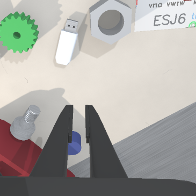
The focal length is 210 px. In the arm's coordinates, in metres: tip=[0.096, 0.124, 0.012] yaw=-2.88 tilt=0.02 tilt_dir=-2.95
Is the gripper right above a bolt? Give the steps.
Bolt: at (24, 124)
Where the gripper would land: (78, 54)
Offset right in the picture ≈ -0.067 m
Offset up in the picture ≈ -0.085 m
Picture right, in the arm's axes = (cos(yaw), sin(yaw)) = (cos(-2.88), sin(-2.88)) = (-0.966, -0.259)
Picture up, in the arm's axes = (-sin(yaw), cos(yaw)) = (0.259, -0.966)
Move = offset right * picture right + offset up * picture up = -0.067 * (-0.966, -0.259) + (-0.085) * (0.259, -0.966) = (0.043, 0.099) m
Goal = tip + move = (0.096, 0.124) + (0.043, 0.099) = (0.139, 0.223) m
Length of the move = sqrt(0.043^2 + 0.099^2) = 0.108 m
Lined up (within 0.02 m)? 0.108 >= 0.02, so no
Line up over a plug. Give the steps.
Plug: at (67, 42)
Where the gripper would land: (78, 54)
Offset right in the picture ≈ -0.013 m
Offset up in the picture ≈ 0.017 m
Picture right, in the arm's axes = (cos(yaw), sin(yaw)) = (cos(-2.88), sin(-2.88)) = (-0.966, -0.259)
Picture up, in the arm's axes = (-sin(yaw), cos(yaw)) = (0.259, -0.966)
Move = offset right * picture right + offset up * picture up = -0.013 * (-0.966, -0.259) + 0.017 * (0.259, -0.966) = (0.017, -0.013) m
Goal = tip + move = (0.096, 0.124) + (0.017, -0.013) = (0.113, 0.111) m
Length of the move = sqrt(0.017^2 + (-0.013)^2) = 0.021 m
Lined up before the move (within 0.02 m)? 0.021 >= 0.02, so no
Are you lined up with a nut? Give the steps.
Nut: at (116, 30)
Where the gripper would land: (78, 54)
Offset right in the picture ≈ 0.038 m
Offset up in the picture ≈ 0.032 m
Picture right, in the arm's axes = (cos(yaw), sin(yaw)) = (cos(-2.88), sin(-2.88)) = (-0.966, -0.259)
Picture up, in the arm's axes = (-sin(yaw), cos(yaw)) = (0.259, -0.966)
Move = offset right * picture right + offset up * picture up = 0.038 * (-0.966, -0.259) + 0.032 * (0.259, -0.966) = (-0.028, -0.041) m
Goal = tip + move = (0.096, 0.124) + (-0.028, -0.041) = (0.068, 0.083) m
Length of the move = sqrt((-0.028)^2 + (-0.041)^2) = 0.050 m
Lined up (within 0.02 m)? 0.050 >= 0.02, so no
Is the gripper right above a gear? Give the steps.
Gear: at (20, 26)
Where the gripper would land: (78, 54)
Offset right in the picture ≈ -0.057 m
Offset up in the picture ≈ 0.037 m
Picture right, in the arm's axes = (cos(yaw), sin(yaw)) = (cos(-2.88), sin(-2.88)) = (-0.966, -0.259)
Picture up, in the arm's axes = (-sin(yaw), cos(yaw)) = (0.259, -0.966)
Move = offset right * picture right + offset up * picture up = -0.057 * (-0.966, -0.259) + 0.037 * (0.259, -0.966) = (0.065, -0.021) m
Goal = tip + move = (0.096, 0.124) + (0.065, -0.021) = (0.161, 0.103) m
Length of the move = sqrt(0.065^2 + (-0.021)^2) = 0.068 m
Lined up (within 0.02 m)? 0.068 >= 0.02, so no
